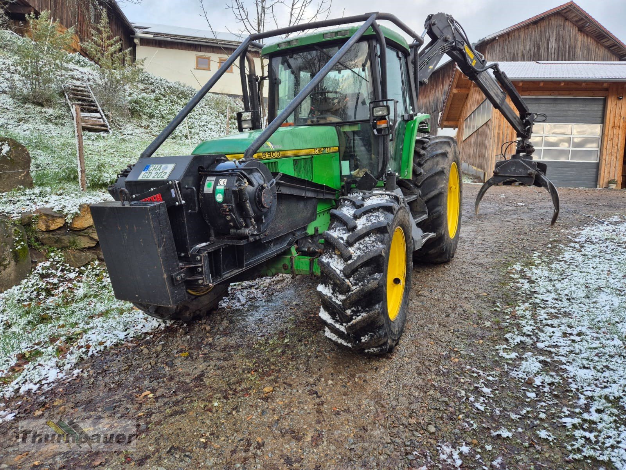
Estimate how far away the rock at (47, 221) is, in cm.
499.6
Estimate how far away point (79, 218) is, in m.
5.148
